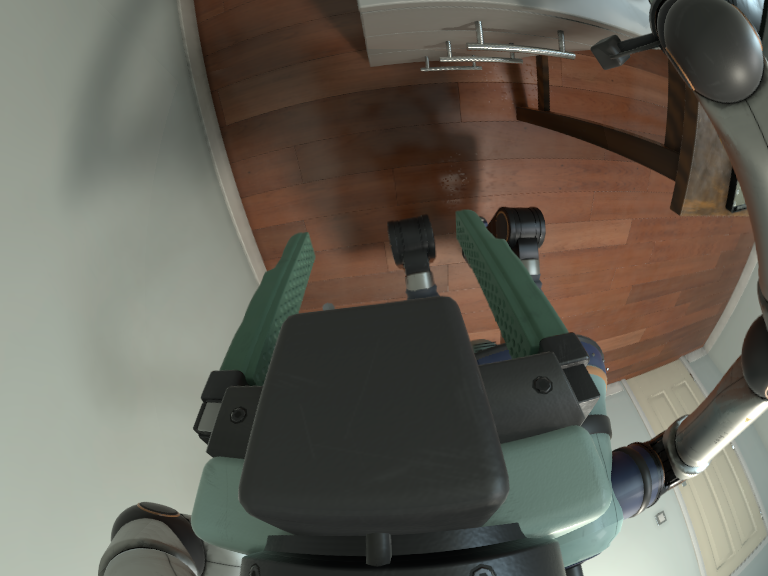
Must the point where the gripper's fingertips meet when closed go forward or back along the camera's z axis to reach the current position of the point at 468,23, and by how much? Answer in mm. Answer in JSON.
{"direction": "forward", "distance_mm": 124}

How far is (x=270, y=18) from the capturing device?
0.656 meters

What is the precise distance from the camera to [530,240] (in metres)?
0.690

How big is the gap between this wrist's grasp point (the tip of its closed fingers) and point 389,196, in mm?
939

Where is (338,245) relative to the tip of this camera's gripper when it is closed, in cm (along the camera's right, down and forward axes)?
(-17.6, -13.5, 100.2)

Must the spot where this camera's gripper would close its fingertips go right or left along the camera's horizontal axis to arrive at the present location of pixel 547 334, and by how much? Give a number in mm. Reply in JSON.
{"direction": "right", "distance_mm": 48}

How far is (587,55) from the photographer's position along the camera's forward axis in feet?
2.309

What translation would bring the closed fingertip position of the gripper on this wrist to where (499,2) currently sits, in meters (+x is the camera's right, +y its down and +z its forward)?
(0.118, -0.261, 0.031)

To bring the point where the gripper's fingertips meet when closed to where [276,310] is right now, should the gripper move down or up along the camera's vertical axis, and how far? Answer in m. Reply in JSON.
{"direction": "down", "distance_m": 0.038}

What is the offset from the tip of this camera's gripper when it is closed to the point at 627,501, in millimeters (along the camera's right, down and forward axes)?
(324, 313, 74)

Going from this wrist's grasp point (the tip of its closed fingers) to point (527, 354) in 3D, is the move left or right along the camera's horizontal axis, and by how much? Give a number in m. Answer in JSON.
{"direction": "right", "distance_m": 0.042}

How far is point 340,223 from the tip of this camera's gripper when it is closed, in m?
0.984

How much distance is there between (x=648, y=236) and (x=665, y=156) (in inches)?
47.95

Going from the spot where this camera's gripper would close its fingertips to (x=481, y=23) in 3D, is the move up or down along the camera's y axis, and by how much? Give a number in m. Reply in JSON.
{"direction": "up", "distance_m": 0.313}

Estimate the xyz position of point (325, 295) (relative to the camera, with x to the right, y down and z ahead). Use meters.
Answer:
(-0.254, 0.033, 1.309)

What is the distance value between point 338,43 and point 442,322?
1.045 meters

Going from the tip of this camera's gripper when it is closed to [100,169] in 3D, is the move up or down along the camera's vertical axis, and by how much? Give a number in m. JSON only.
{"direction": "up", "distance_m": 0.213}

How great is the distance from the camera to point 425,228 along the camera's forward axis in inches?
27.28

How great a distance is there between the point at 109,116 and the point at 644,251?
2148 mm

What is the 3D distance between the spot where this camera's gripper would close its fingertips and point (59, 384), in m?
0.579
